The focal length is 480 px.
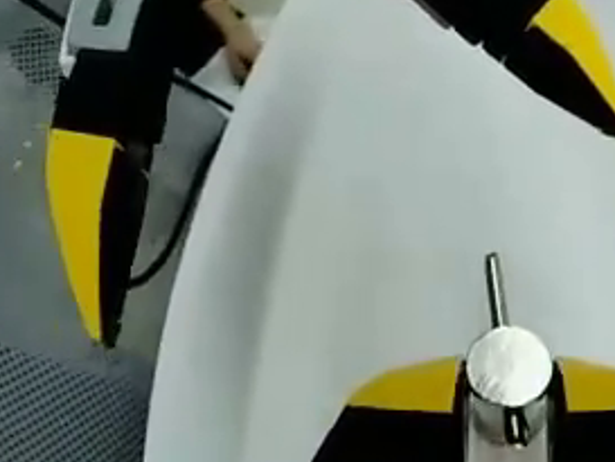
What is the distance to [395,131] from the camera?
25.6 centimetres

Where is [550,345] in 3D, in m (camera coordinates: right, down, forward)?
(0.090, 0.048, 0.165)

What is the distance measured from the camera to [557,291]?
0.576 feet

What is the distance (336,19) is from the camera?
0.347 metres

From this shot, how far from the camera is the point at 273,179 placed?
0.867ft

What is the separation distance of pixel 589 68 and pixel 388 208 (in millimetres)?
126

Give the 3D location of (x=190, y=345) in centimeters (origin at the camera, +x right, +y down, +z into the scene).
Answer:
(-5.9, 5.5, 22.2)

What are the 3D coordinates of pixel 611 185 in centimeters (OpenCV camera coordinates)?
(14.2, -1.9, 19.1)

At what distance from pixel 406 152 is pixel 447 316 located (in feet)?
0.315

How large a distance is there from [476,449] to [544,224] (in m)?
0.105

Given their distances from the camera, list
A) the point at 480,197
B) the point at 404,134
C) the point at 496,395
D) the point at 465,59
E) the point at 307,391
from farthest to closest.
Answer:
the point at 465,59 → the point at 404,134 → the point at 480,197 → the point at 307,391 → the point at 496,395

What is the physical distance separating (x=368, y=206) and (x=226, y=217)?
7.9cm

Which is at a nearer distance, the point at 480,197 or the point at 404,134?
the point at 480,197

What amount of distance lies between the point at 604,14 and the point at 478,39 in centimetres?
22.4

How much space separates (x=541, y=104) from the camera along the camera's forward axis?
234 millimetres

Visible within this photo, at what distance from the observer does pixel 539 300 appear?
17.7cm

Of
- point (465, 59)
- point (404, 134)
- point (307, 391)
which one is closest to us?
point (307, 391)

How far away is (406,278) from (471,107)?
0.369 feet

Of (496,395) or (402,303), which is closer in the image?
(496,395)

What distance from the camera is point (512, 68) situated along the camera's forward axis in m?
0.129

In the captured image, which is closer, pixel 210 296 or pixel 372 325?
pixel 372 325

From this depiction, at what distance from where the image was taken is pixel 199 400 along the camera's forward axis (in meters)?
0.205

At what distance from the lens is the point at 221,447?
0.189 meters
